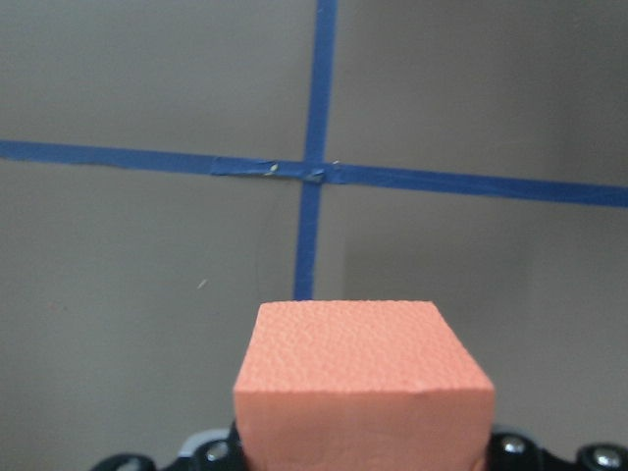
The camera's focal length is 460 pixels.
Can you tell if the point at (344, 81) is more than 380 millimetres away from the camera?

No

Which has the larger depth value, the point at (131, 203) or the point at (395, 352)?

point at (131, 203)

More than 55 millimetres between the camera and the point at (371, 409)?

Yes

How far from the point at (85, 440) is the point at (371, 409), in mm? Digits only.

195

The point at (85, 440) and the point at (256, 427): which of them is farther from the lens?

point at (85, 440)

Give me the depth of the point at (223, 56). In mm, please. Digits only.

225

